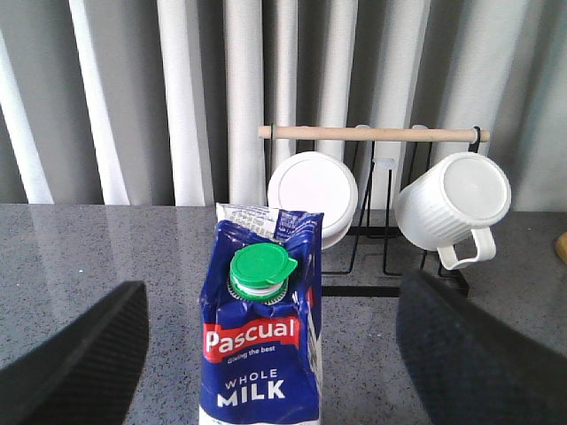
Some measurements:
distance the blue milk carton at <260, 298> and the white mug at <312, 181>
About 20.6 cm
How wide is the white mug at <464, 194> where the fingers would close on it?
About 11.0 cm
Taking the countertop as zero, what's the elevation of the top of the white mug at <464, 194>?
About 16.7 cm
